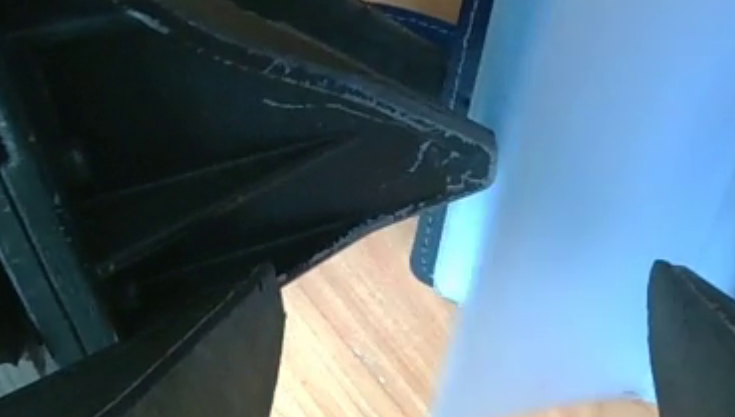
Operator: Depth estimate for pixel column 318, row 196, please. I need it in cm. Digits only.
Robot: 15.6
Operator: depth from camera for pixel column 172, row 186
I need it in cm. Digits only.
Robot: 14.3
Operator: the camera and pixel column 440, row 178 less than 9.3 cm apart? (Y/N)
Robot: N.
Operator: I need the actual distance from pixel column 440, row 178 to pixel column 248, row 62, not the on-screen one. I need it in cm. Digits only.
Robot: 5.2
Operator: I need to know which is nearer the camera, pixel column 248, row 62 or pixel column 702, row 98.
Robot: pixel column 248, row 62
